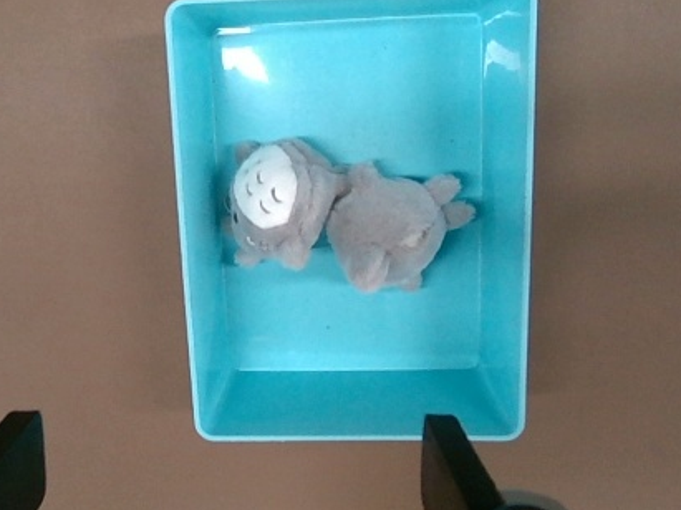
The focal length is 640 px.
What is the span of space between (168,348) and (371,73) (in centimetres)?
30.0

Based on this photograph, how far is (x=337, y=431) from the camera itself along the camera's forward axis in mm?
496

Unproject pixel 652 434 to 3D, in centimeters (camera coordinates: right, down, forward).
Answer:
(27.1, 15.6, 60.4)

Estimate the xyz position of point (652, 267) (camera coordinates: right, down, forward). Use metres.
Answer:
(0.258, 0.009, 0.564)

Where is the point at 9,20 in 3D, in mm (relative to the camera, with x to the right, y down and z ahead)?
(-276, -195, 495)

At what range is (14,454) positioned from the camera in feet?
0.44

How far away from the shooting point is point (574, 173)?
0.54 metres

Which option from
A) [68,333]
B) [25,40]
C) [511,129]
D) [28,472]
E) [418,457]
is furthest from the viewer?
[418,457]

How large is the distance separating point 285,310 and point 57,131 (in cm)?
25.1

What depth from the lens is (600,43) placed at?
515 mm

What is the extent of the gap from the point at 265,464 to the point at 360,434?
0.505 ft

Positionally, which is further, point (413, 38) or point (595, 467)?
point (595, 467)

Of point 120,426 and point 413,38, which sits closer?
point 413,38

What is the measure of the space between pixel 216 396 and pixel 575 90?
1.249ft

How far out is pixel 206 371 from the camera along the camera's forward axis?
1.646 feet

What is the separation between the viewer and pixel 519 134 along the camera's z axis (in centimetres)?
45.2

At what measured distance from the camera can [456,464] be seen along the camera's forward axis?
5.23 inches

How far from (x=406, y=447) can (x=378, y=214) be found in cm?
24.1

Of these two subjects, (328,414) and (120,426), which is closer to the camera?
(328,414)

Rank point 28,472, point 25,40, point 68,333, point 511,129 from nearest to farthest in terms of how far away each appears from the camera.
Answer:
point 28,472, point 511,129, point 25,40, point 68,333

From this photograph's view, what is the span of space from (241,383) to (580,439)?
0.31m

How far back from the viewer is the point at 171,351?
57.5cm

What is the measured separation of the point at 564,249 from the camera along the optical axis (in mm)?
558
